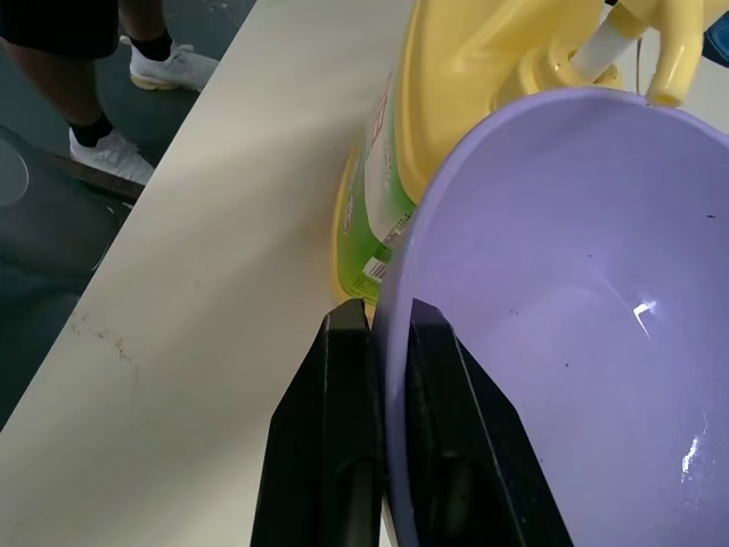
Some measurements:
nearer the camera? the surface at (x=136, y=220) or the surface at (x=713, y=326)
Pretty sure it's the surface at (x=713, y=326).
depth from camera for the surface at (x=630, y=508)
12.8 centimeters.
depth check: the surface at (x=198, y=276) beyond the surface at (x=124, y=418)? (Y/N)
Y
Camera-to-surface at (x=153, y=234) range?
Estimated at 26.8 centimeters.
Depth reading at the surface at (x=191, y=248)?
27.0 centimeters.
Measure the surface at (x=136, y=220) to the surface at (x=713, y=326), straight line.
roughly 28.1 centimeters
